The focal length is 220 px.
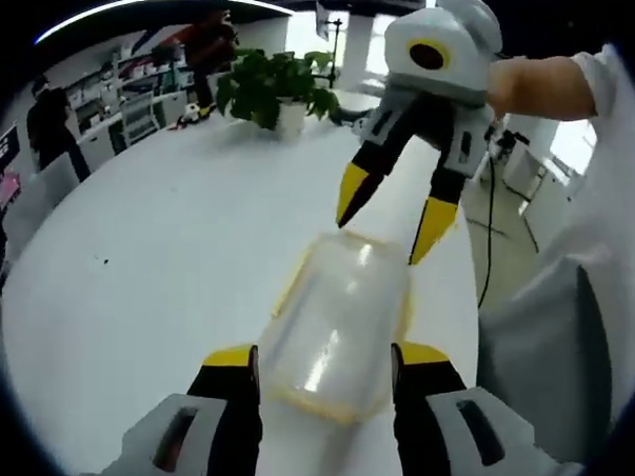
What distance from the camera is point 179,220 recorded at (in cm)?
34.3

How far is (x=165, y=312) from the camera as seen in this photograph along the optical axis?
22.7cm

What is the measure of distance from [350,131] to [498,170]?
412.0cm

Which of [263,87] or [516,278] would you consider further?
[516,278]

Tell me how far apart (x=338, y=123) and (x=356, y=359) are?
769mm

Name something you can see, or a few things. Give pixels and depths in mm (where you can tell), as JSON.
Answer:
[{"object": "yellow latches", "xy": [294, 289], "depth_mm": 273}, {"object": "white table", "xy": [152, 263], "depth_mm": 274}, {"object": "clear plastic food container", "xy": [336, 326]}]

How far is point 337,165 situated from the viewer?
508 mm

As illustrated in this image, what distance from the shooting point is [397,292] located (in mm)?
279

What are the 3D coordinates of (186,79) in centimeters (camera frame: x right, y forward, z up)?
(-230.4, 265.7, 276.2)

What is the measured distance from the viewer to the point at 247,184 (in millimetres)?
428

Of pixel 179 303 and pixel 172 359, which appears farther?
pixel 179 303

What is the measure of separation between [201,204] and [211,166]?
0.511ft

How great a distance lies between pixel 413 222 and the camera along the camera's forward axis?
383 mm

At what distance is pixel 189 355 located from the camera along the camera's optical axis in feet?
0.642

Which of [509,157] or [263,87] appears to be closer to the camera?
[263,87]

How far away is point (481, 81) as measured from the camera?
8.6 centimetres

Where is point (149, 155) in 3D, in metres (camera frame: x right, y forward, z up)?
(-0.560, 0.547, 0.275)

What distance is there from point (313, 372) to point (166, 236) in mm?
308
